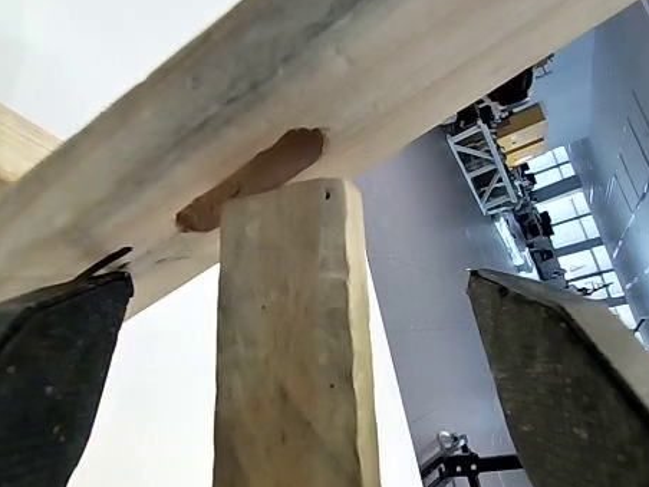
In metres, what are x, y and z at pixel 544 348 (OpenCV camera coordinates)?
(0.035, 0.017, 0.073)

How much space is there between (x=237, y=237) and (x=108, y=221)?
0.025 metres

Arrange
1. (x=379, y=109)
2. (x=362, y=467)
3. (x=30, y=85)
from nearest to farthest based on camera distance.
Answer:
(x=362, y=467) < (x=379, y=109) < (x=30, y=85)

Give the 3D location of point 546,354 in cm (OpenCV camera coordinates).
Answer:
(3.5, 1.8, 7.3)

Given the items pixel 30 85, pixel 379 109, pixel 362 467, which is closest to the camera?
pixel 362 467

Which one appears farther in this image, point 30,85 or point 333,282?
point 30,85

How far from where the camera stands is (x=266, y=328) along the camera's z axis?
0.076m

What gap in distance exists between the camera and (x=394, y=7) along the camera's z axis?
6.9 centimetres

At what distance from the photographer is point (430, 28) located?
74 mm

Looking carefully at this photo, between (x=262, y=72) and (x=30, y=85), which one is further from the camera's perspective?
(x=30, y=85)

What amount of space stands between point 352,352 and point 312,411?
11mm

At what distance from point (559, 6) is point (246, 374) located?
8.8cm

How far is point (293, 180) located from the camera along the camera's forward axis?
94 mm

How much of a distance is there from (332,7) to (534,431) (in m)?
0.076

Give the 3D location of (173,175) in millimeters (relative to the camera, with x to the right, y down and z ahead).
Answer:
(-28, -12, 79)

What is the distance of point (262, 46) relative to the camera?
0.072 m

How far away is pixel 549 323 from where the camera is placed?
0.237ft

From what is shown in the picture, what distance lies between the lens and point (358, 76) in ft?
0.254

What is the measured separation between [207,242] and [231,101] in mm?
39

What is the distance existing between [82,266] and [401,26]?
0.250ft

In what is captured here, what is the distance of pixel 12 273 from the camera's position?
0.278 ft

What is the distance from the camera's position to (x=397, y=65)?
0.079 meters

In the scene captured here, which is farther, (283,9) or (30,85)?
(30,85)
